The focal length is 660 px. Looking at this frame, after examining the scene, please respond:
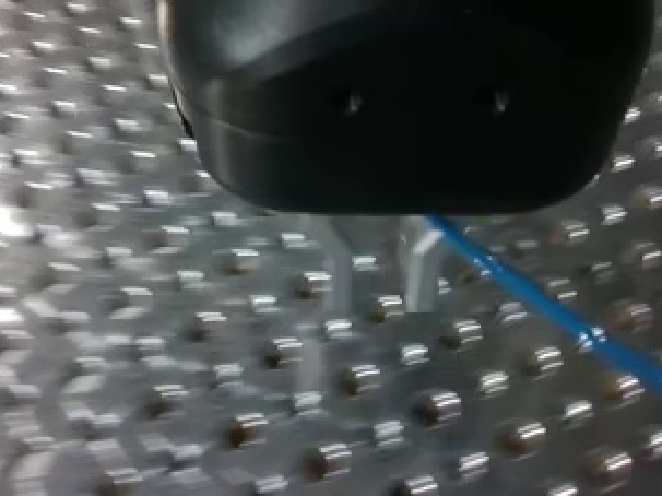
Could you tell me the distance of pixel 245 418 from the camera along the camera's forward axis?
0.152m

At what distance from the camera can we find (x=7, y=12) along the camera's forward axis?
221 millimetres

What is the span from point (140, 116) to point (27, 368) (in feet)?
0.268

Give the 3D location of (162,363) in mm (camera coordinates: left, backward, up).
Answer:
(40, -158, -28)

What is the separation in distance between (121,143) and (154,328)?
0.203ft

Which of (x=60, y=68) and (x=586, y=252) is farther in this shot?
(x=60, y=68)

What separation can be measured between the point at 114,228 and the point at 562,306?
4.70 inches

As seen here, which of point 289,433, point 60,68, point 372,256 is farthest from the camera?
point 60,68

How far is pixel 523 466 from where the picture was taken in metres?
0.149

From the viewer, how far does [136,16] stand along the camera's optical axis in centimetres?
22.3

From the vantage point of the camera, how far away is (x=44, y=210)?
180 millimetres

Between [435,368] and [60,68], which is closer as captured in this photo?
[435,368]

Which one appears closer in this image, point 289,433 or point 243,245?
point 289,433

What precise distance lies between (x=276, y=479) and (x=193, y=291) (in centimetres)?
5.2

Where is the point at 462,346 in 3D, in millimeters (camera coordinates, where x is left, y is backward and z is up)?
(-33, -164, -24)

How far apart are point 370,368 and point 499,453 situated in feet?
0.115

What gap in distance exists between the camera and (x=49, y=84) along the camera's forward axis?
205 millimetres

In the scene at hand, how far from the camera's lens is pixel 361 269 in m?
0.175

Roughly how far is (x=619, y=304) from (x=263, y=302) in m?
0.092

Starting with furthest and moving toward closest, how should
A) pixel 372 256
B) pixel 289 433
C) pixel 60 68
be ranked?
1. pixel 60 68
2. pixel 372 256
3. pixel 289 433

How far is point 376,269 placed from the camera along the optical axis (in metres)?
0.175

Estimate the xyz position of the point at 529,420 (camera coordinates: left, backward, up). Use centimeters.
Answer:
(-4.6, -15.4, -4.0)

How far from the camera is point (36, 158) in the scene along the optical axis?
0.622ft
